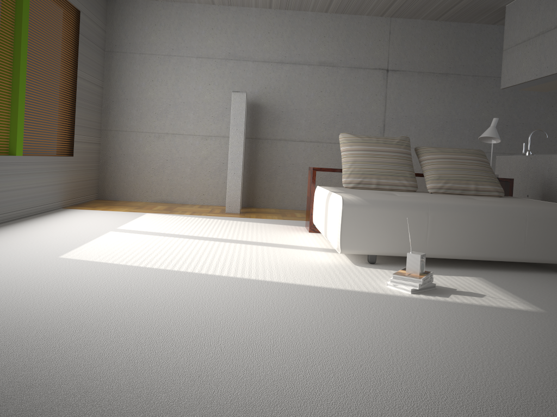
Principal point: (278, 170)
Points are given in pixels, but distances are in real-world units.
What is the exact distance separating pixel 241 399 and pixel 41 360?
0.76 m

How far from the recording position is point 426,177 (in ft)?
16.4

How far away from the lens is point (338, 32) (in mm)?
7614

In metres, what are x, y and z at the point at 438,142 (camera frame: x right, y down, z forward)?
(2.57, -0.44, 7.73)

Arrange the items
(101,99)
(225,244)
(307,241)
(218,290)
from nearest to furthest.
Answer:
1. (218,290)
2. (225,244)
3. (307,241)
4. (101,99)

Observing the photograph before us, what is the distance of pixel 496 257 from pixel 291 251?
5.32ft

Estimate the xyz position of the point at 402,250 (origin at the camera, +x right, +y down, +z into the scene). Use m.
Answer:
(0.95, 0.62, 3.68)

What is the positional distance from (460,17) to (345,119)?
2359 mm

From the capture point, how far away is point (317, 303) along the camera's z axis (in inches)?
103

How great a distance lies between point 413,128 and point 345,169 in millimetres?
3128

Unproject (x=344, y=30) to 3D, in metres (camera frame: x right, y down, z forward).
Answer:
(1.05, -2.21, 7.62)

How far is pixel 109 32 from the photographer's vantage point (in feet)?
24.5

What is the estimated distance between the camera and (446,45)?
770 centimetres

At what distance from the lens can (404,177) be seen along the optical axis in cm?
498

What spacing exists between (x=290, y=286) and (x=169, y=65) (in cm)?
541

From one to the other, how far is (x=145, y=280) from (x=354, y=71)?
5.62 m

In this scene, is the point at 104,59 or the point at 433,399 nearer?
the point at 433,399

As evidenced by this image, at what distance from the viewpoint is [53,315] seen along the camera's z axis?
220cm

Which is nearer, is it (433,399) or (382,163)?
(433,399)

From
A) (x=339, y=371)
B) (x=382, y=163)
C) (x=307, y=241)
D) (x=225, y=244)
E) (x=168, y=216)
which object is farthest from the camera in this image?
(x=168, y=216)

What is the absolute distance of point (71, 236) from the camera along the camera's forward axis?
4214 mm

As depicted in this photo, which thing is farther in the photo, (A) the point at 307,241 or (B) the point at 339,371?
(A) the point at 307,241

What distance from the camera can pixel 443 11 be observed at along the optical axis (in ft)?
23.7
